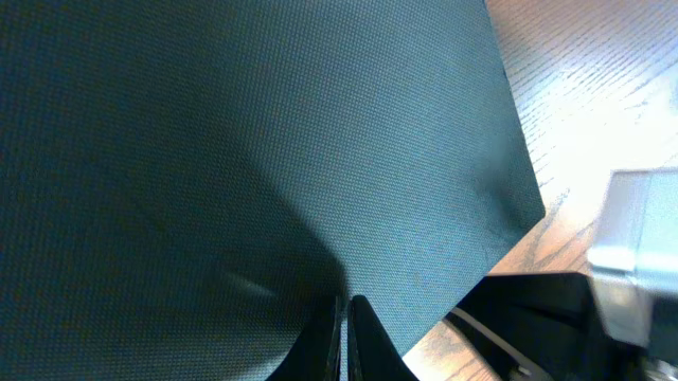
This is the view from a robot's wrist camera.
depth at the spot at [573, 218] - 285 mm
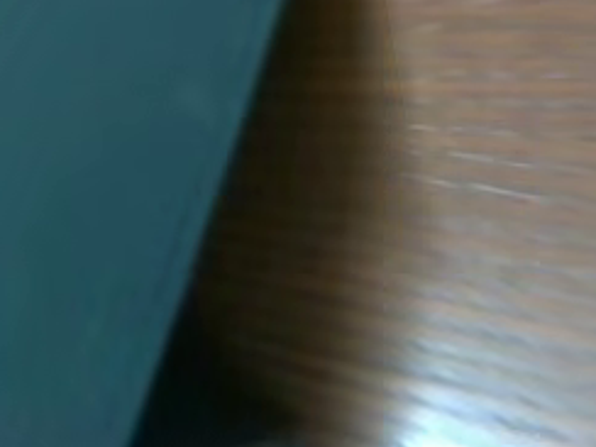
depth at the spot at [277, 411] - 223 mm
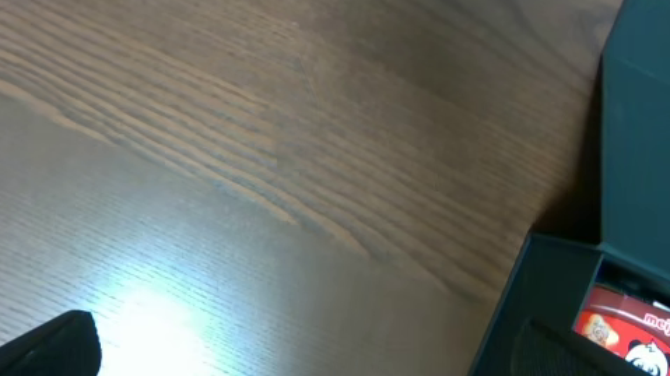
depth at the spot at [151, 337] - 346 mm
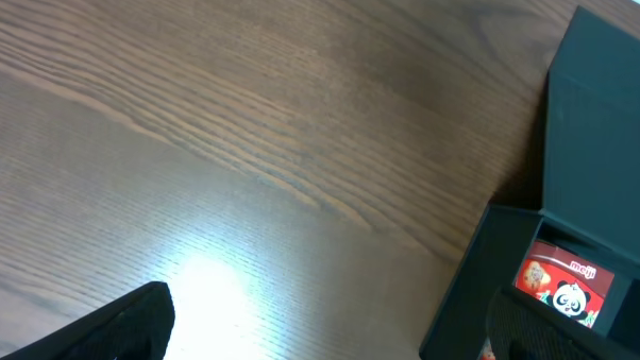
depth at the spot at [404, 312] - 369 mm
